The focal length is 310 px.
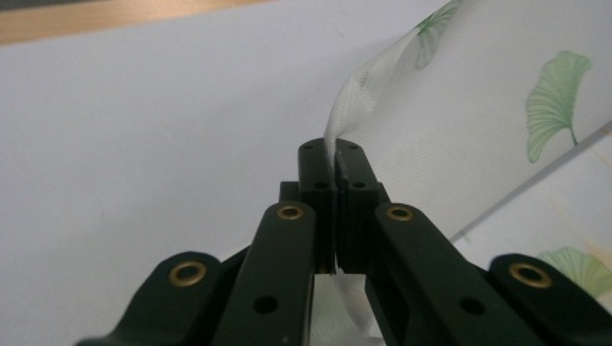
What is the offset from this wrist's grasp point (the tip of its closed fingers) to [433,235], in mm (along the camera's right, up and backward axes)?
(24, -19, 38)

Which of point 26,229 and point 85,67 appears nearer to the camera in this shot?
point 26,229

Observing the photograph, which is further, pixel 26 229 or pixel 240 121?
pixel 240 121

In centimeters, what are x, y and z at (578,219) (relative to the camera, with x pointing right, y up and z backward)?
(15.7, -2.7, -18.0)

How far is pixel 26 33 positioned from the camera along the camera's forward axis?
0.18m

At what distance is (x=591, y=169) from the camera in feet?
0.67

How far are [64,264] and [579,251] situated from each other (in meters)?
0.25

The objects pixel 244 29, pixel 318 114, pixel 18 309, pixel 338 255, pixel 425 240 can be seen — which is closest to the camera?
pixel 425 240

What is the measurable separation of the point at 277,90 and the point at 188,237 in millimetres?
101

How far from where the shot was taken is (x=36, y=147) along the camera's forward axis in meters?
0.14

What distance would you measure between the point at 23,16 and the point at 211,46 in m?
0.11

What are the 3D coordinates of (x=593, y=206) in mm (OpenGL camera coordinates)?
(174, -20, -188)

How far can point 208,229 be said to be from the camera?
0.454 ft

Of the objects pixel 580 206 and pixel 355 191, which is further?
pixel 580 206

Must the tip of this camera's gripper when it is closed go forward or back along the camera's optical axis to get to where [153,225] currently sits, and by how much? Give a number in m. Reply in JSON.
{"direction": "forward", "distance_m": 0.027}

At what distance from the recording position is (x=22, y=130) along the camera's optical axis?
14.6 centimetres

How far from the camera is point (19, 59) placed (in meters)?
0.17

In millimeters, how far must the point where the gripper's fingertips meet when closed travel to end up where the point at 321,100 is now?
94

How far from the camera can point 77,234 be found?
0.416 ft

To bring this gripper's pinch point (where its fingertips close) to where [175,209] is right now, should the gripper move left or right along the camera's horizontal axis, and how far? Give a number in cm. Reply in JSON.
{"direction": "left", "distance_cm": 6.3}

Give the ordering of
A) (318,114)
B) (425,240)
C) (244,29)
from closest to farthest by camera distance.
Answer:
(425,240) < (318,114) < (244,29)

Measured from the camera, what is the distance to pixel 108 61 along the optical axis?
0.18 meters

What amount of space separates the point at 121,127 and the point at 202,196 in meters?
0.06

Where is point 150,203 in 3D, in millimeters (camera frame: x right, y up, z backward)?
(-69, -14, -139)

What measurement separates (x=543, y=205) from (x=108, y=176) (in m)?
0.23

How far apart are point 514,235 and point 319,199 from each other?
136 mm

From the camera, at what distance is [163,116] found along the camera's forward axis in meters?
0.17
